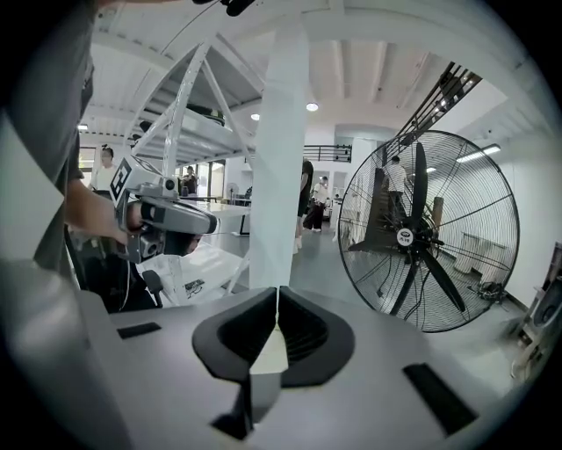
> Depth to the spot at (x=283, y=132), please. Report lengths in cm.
64.4 centimeters.
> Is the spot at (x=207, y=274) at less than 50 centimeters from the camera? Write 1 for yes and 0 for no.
0
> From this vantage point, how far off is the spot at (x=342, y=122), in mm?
4597 millimeters.
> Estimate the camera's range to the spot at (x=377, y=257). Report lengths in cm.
53.9 centimeters.
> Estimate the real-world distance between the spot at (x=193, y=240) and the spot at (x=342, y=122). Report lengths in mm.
6694 millimeters.
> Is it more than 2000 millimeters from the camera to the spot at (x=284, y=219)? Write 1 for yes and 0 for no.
0
